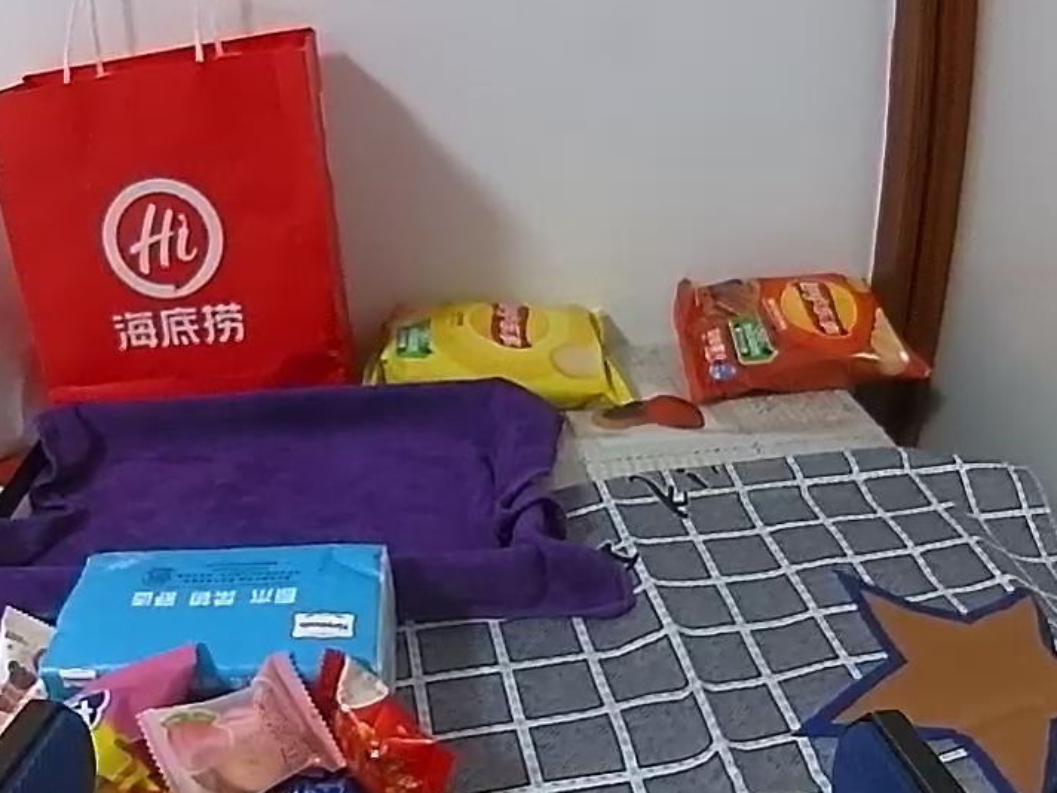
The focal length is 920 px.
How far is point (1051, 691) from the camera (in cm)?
37.7
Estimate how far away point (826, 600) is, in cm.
46.2
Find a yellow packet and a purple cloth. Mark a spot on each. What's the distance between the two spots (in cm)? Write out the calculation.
Yellow packet: at (555, 352), depth ≈ 66.5 cm
Purple cloth: at (440, 472), depth ≈ 58.5 cm
Difference across the image ≈ 11.9 cm
Depth difference = 66.5 − 58.5 = 8.0 cm
Total distance = √(difference across the image² + depth difference²) = √(11.9² + 8.0²) = 14.3 cm
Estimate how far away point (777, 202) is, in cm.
71.2
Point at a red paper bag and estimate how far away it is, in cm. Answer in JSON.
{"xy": [167, 211], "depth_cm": 56.7}
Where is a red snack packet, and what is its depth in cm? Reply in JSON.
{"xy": [407, 768], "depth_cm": 34.4}
